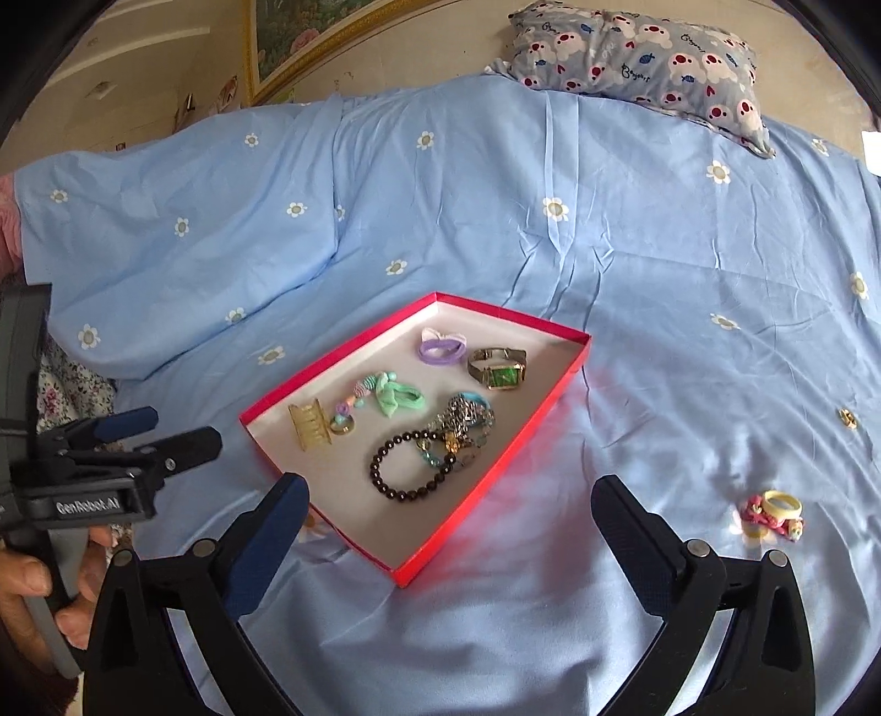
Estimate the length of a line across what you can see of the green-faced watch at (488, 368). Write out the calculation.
Physical span ~ 5.4 cm
Endpoints: (467, 368), (525, 368)
Span in the image = 525 - 467 = 58 px
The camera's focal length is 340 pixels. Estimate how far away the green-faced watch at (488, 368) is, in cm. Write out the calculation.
Distance = focal length * physical span / span in the image = 340 * 5.4 / 58 = 31.7 cm
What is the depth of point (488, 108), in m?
0.496
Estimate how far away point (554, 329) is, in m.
0.349
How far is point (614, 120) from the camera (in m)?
0.418
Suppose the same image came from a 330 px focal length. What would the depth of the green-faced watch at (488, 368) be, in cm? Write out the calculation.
Distance = focal length * physical span / span in the image = 330 * 5.4 / 58 = 30.7 cm
